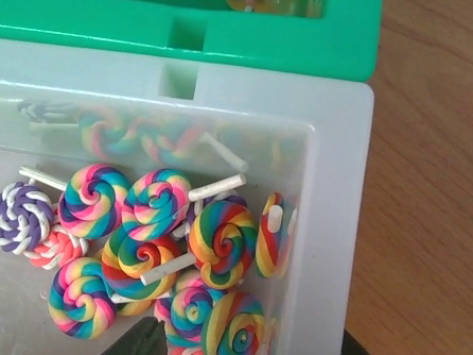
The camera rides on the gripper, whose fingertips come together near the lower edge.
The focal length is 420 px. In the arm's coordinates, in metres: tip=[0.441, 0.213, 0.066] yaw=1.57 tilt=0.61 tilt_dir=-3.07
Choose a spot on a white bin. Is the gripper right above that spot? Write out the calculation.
White bin: pixel (338, 207)
Spot straight below the gripper: (248, 324)
Error right in the picture ≈ 0.019 m
Error up in the picture ≈ 0.028 m
Picture right, in the arm's axes = (cos(yaw), sin(yaw)) = (cos(1.57), sin(1.57)) = (0.001, 1.000)
Picture up, in the arm's axes = (-sin(yaw), cos(yaw)) = (-1.000, 0.001)
Move = error right * picture right + error up * picture up = 0.019 * (0.001, 1.000) + 0.028 * (-1.000, 0.001) = (-0.028, 0.019) m
Target = tip + move = (0.441, 0.213) + (-0.028, 0.019) = (0.413, 0.232) m
Distance to move = sqrt((-0.028)^2 + 0.019^2) = 0.034 m
Lined up (within 0.02 m)? 0.034 >= 0.02, so no
